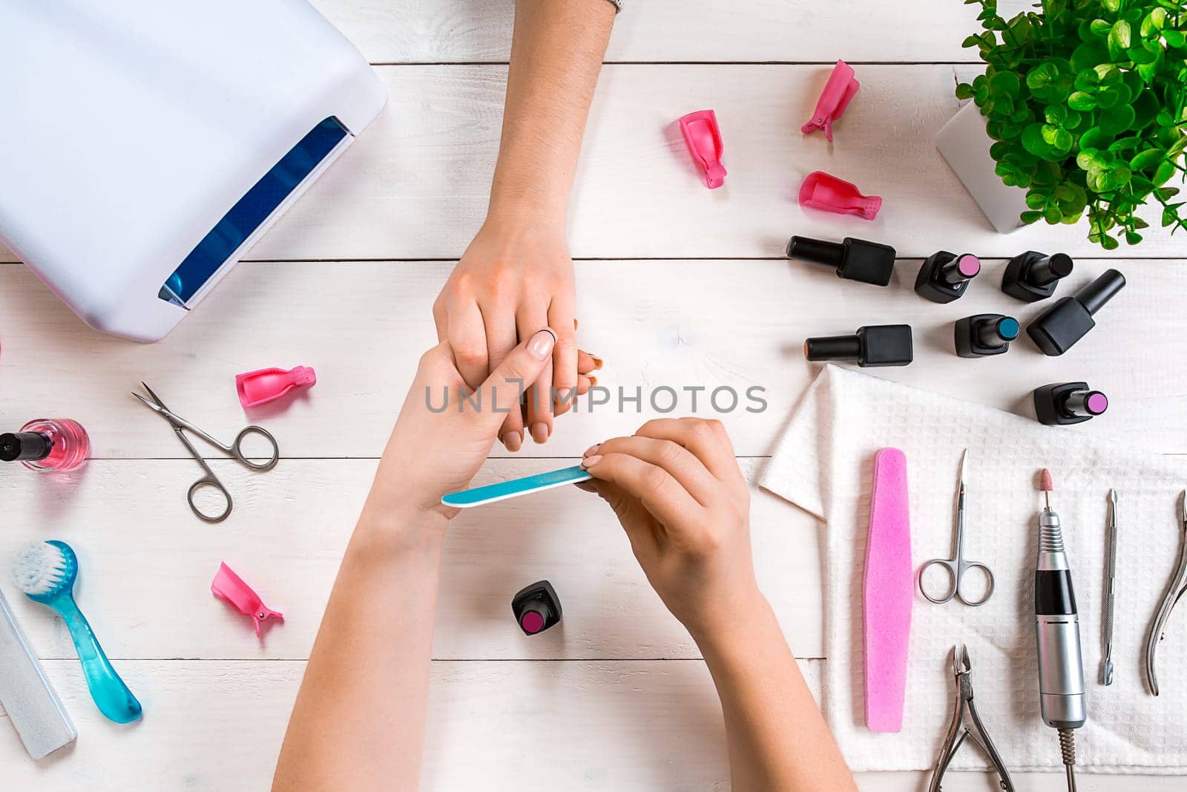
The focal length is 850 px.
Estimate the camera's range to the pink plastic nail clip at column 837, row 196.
57.6 centimetres

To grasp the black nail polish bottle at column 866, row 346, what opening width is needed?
2.5 centimetres

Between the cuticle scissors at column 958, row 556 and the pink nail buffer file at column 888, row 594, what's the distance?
5.4 centimetres

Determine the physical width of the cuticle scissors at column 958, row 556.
4.4 centimetres

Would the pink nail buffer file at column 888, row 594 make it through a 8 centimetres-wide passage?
yes

